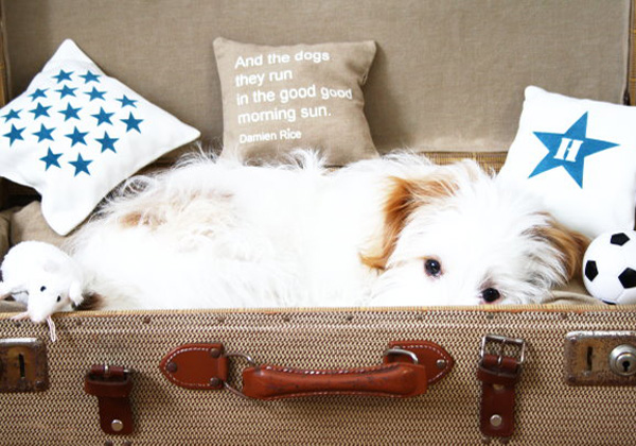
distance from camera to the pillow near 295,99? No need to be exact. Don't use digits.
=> Ninety-eight centimetres.
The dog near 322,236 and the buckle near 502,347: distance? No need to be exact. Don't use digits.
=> Twenty-one centimetres.
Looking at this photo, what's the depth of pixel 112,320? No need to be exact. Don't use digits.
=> Sixty-nine centimetres.
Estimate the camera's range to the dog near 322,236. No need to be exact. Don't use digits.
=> Eighty-four centimetres.
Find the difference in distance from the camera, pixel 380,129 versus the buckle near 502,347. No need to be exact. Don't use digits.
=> Thirty-five centimetres.
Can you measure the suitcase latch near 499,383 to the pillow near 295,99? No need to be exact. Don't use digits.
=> Forty-two centimetres.
